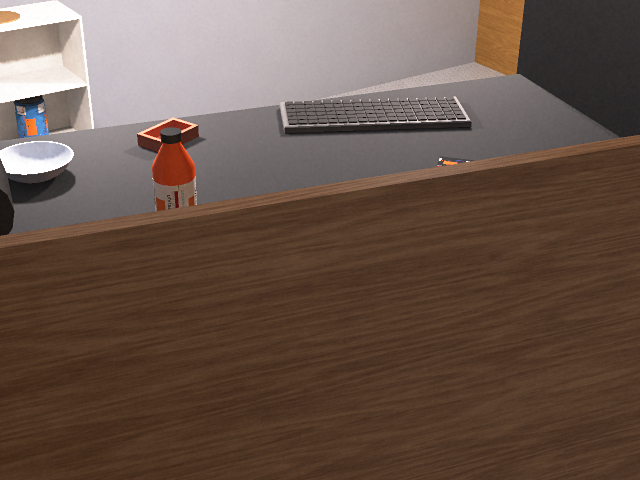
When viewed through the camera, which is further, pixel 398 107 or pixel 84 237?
pixel 398 107

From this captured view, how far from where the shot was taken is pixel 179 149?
55.00 inches

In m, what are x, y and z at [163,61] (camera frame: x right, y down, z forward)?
(-0.626, -0.714, 3.907)

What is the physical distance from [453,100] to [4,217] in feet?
3.308

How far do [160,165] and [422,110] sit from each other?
681mm

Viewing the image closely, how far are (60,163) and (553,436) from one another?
38.97 inches

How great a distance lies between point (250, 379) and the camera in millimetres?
905

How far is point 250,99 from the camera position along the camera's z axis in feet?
13.847

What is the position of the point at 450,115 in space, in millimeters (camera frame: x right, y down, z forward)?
(251, -239, 1876)

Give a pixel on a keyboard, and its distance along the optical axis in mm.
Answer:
[373, 115], 1873 mm

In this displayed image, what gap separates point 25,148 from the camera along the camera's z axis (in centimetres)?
170.4

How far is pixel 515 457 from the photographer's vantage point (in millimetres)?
1091

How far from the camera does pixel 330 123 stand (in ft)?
6.050

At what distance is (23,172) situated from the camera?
65.78 inches

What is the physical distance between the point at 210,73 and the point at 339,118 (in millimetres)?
2293

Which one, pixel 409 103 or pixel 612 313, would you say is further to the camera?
pixel 409 103

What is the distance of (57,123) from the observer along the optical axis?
8.976 ft

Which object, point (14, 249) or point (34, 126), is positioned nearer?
point (14, 249)
